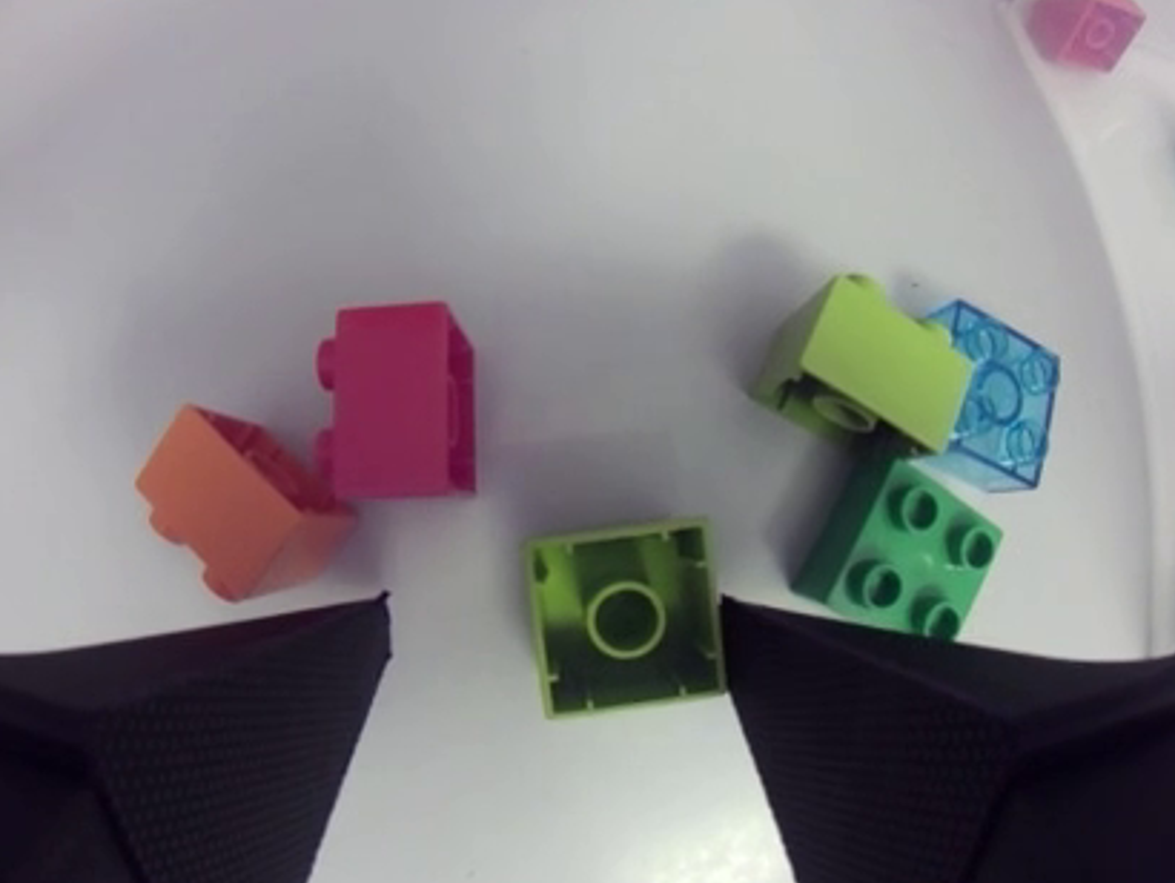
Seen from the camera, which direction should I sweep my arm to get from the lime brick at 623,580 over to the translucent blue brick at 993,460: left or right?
Right

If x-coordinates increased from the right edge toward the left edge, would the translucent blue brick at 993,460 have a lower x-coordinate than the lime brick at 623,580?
Yes

